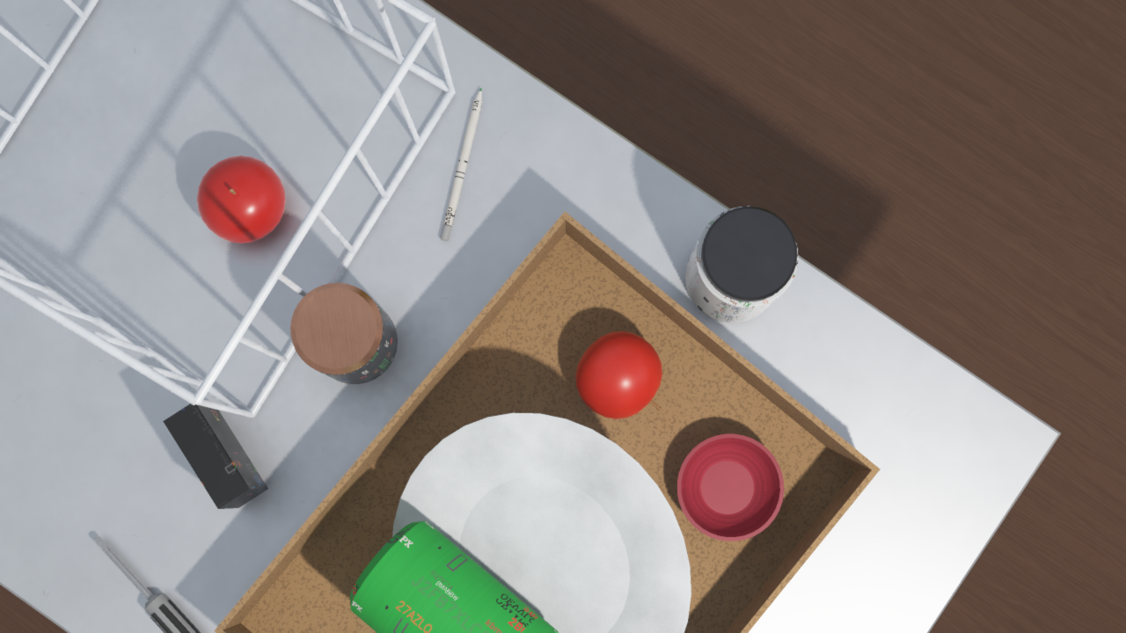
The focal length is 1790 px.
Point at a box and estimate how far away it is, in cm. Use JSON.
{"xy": [215, 455], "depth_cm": 130.6}
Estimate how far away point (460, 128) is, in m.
1.415
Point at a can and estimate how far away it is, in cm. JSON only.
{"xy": [343, 333], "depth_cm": 127.7}
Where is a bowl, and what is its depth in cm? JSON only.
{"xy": [730, 487], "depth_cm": 138.1}
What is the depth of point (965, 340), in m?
2.057
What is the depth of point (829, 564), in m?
1.382
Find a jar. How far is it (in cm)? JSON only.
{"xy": [741, 264], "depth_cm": 125.9}
